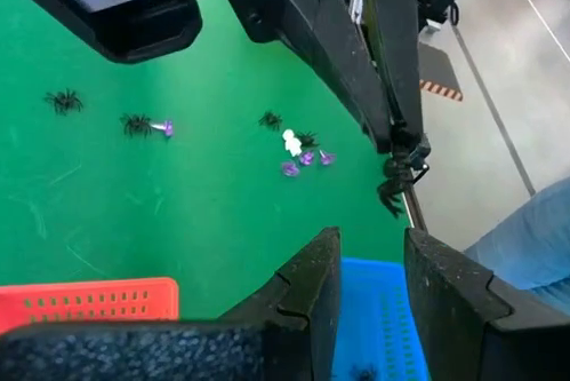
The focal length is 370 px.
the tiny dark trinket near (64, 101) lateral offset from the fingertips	11.4 inches left
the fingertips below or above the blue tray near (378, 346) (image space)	above
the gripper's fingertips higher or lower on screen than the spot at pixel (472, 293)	higher
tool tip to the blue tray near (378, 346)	12.1 inches
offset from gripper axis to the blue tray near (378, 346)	1.1 inches right, 9.2 inches down
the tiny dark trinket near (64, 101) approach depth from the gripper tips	10.9 inches
